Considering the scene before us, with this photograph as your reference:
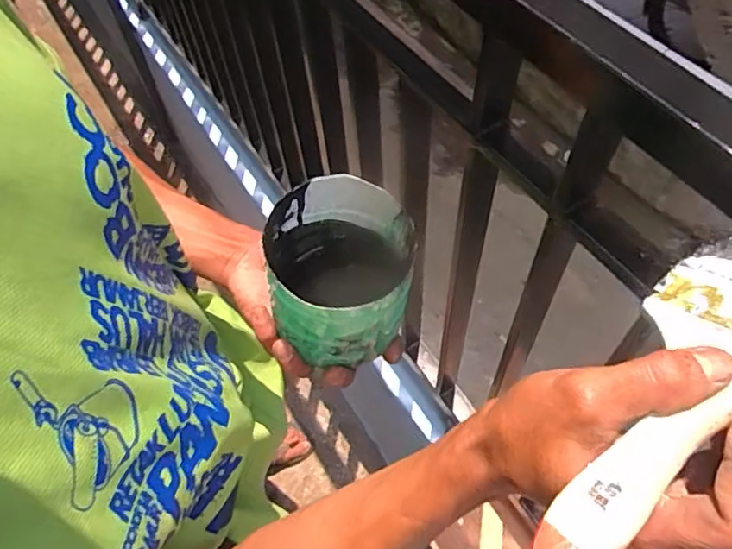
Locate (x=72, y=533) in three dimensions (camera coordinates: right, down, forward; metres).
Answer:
(-0.119, 0.105, 0.232)

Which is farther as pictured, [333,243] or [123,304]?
[333,243]

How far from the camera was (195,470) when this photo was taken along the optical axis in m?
0.33

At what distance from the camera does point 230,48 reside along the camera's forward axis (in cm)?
124.6

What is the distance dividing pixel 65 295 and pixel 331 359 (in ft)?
0.62

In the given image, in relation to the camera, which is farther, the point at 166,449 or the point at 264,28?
the point at 264,28

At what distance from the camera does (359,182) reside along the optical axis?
0.39m

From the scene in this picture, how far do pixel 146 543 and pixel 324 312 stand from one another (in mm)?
152

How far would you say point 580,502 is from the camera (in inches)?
8.61

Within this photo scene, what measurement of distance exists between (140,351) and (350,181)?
6.78 inches

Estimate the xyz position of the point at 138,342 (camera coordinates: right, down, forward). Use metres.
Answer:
(-0.130, 0.039, 0.326)

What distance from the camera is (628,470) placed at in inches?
8.69

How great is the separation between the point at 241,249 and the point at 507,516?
689mm

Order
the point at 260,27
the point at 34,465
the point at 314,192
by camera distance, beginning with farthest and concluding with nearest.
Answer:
the point at 260,27 > the point at 314,192 > the point at 34,465

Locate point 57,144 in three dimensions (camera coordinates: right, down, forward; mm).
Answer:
(-156, -66, 289)

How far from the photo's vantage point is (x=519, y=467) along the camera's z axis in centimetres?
25.4

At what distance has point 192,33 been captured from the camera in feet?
4.41

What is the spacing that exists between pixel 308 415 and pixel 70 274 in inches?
50.71

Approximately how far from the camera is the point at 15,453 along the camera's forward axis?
222 millimetres

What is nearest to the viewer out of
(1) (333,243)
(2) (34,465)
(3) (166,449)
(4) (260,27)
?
(2) (34,465)

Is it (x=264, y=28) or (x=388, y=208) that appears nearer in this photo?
(x=388, y=208)

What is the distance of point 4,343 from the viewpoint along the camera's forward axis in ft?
0.74

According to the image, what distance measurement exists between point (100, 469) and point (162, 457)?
0.153 ft
